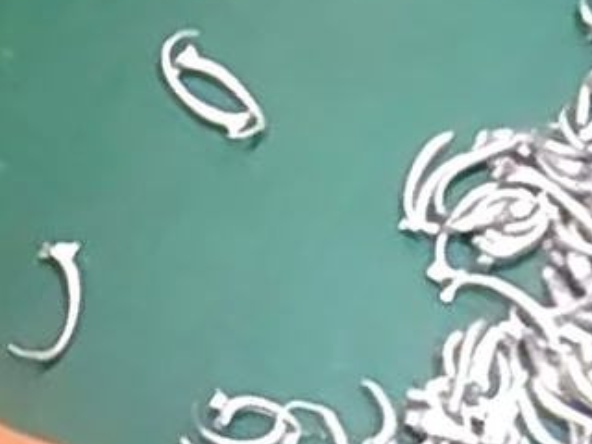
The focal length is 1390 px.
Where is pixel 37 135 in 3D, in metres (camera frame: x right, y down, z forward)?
(-0.064, -0.021, 0.343)

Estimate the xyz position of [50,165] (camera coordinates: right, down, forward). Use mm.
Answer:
(-60, -14, 339)

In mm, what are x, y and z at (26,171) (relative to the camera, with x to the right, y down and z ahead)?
(-66, -12, 338)

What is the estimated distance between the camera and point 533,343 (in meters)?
0.331

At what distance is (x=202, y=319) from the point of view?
32.2 centimetres

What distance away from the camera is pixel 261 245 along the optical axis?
33.8 centimetres

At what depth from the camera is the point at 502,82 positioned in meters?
0.367

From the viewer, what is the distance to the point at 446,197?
350 mm

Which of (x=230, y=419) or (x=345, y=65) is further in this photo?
(x=345, y=65)

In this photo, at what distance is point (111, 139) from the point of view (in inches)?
13.61

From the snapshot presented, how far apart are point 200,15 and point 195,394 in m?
0.105

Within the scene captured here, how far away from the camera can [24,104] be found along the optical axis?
347mm

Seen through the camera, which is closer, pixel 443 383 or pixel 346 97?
pixel 443 383

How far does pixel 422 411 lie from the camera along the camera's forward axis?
1.043 feet

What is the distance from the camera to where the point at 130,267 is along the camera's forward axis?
0.327m

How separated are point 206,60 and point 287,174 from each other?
0.038 m

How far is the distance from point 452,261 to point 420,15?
7.4 cm

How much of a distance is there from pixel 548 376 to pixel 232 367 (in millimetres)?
75

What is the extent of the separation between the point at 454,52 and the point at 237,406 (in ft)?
0.384
